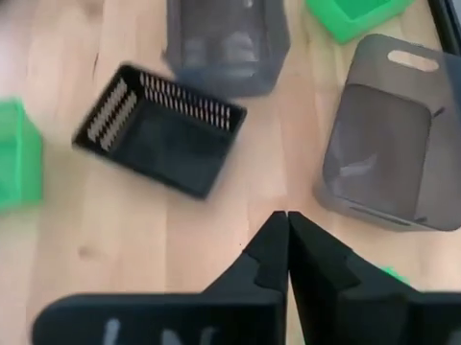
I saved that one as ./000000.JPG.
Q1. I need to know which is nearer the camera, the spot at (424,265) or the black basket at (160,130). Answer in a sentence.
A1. That would be the spot at (424,265).

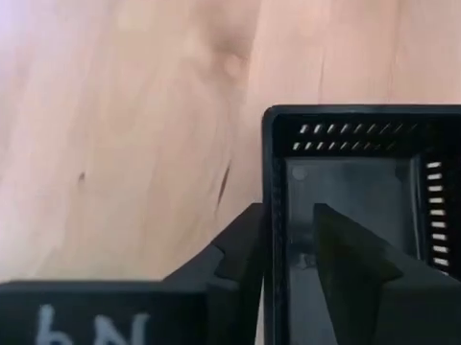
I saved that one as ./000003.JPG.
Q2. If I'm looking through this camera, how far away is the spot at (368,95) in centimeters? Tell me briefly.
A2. Approximately 19.8cm.

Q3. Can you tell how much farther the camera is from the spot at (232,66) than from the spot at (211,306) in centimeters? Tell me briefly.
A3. 16.9cm, approximately.

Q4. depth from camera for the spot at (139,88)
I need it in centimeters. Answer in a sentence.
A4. The camera is 20.9cm from the spot at (139,88).

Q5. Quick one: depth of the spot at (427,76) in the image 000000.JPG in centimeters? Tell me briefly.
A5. Approximately 39.4cm.

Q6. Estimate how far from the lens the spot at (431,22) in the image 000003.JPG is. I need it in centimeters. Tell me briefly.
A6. 20.2cm, roughly.

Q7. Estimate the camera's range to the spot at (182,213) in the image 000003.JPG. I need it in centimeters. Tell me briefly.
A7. 19.6cm.

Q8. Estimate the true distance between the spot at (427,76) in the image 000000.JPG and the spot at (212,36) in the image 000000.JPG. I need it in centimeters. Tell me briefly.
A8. 29.6cm or so.

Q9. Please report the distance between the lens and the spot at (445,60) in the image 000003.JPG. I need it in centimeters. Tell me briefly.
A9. 19.8cm from the camera.

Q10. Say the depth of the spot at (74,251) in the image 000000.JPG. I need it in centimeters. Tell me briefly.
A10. Depth: 35.5cm.

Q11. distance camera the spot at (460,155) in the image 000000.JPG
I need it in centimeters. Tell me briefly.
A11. Close to 31.1cm.

